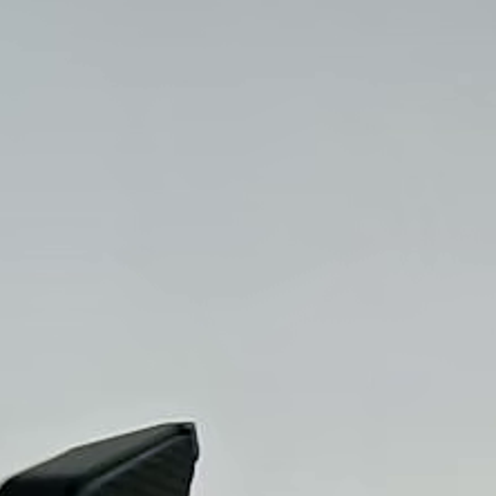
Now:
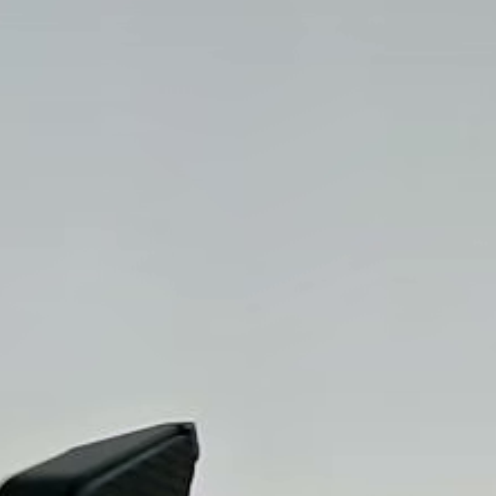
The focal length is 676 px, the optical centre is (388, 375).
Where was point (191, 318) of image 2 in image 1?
[156, 398]
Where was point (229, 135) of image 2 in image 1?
[193, 220]
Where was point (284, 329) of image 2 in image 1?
[250, 407]
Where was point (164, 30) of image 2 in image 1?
[129, 123]
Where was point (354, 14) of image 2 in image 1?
[312, 107]
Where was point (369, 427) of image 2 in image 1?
out of view
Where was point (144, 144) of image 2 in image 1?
[109, 230]
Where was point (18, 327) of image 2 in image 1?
out of view
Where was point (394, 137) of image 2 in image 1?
[353, 220]
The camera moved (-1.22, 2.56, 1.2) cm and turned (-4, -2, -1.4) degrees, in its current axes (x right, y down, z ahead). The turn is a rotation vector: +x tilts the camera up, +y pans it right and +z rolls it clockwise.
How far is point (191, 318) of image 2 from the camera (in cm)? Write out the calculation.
In image 1: (156, 398)
Lens distortion: small
Corrected for the turn = (156, 398) rotated by (4, 2, 1.4) degrees = (182, 345)
Shift in y = 345 − 318 = 27 px
Pixels from centre = 345 − 375 = -30 px
Depth = (focal length × move down − pixels from centre × move ahead) ÷ shift = (676 × 2.56 − (-30) × 1.2) ÷ 27 = (1730.56 − (-36)) ÷ 27 = 1766.56 ÷ 27 = 65.4 cm
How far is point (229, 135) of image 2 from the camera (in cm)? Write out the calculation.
In image 1: (193, 220)
Lens distortion: small
Corrected for the turn = (193, 220) rotated by (4, 2, 1.4) degrees = (219, 167)
Shift in y = 167 − 135 = 32 px
Pixels from centre = 167 − 375 = -208 px
Depth = (focal length × move down − pixels from centre × move ahead) ÷ shift = (676 × 2.56 − (-208) × 1.2) ÷ 32 = (1730.56 − (-249.6)) ÷ 32 = 1980.16 ÷ 32 = 61.9 cm
